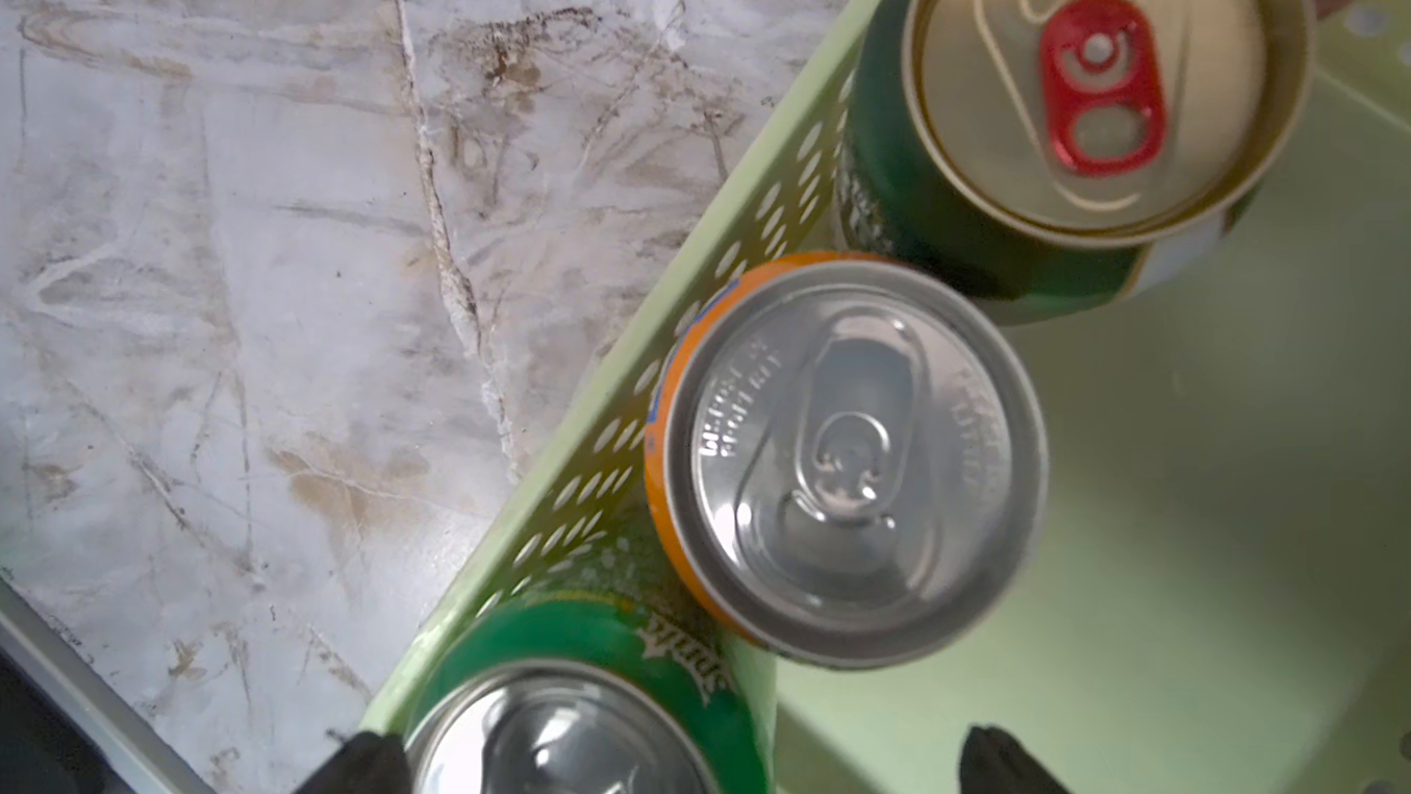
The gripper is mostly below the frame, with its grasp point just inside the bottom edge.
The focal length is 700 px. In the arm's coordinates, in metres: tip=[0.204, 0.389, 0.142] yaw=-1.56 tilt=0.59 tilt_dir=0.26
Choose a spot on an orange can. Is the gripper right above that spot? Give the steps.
Orange can: pixel (847, 428)
Where the gripper would land: (696, 741)
Error right in the picture ≈ 0.022 m
Error up in the picture ≈ 0.043 m
Picture right, in the arm's axes = (cos(yaw), sin(yaw)) = (cos(-1.56), sin(-1.56)) = (0.011, -1.000)
Picture up, in the arm's axes = (-sin(yaw), cos(yaw)) = (1.000, 0.011)
Move = error right × picture right + error up × picture up = 0.022 × (0.011, -1.000) + 0.043 × (1.000, 0.011) = (0.043, -0.022) m
Target = tip + move = (0.204, 0.389) + (0.043, -0.022) = (0.247, 0.367) m
Length of the move = √(0.043² + (-0.022)²) = 0.048 m
Lined up (within 0.02 m)? 0.048 ≥ 0.02, so no
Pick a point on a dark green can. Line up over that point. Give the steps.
Dark green can: pixel (589, 745)
Where the gripper would land: (696, 741)
Error right in the picture ≈ -0.016 m
Error up in the picture ≈ -0.002 m
Picture right, in the arm's axes = (cos(yaw), sin(yaw)) = (cos(-1.56), sin(-1.56)) = (0.011, -1.000)
Picture up, in the arm's axes = (-sin(yaw), cos(yaw)) = (1.000, 0.011)
Move = error right × picture right + error up × picture up = -0.016 × (0.011, -1.000) + (-0.002) × (1.000, 0.011) = (-0.002, 0.016) m
Target = tip + move = (0.204, 0.389) + (-0.002, 0.016) = (0.202, 0.405) m
Length of the move = √((-0.002)² + 0.016²) = 0.016 m
Lined up before moving (within 0.02 m)? 0.016 < 0.02, so yes
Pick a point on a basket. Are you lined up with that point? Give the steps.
Basket: pixel (1339, 645)
Where the gripper would land: (696, 741)
Error right in the picture ≈ 0.160 m
Error up in the picture ≈ -0.009 m (measured parallel to the ground, though from here the point appears above the landing spot)
Picture right, in the arm's axes = (cos(yaw), sin(yaw)) = (cos(-1.56), sin(-1.56)) = (0.011, -1.000)
Picture up, in the arm's axes = (-sin(yaw), cos(yaw)) = (1.000, 0.011)
Move = error right × picture right + error up × picture up = 0.160 × (0.011, -1.000) + (-0.009) × (1.000, 0.011) = (-0.007, -0.160) m
Target = tip + move = (0.204, 0.389) + (-0.007, -0.160) = (0.197, 0.229) m
Length of the move = √((-0.007)² + (-0.160)²) = 0.160 m
Lined up (within 0.02 m)? 0.160 ≥ 0.02, so no
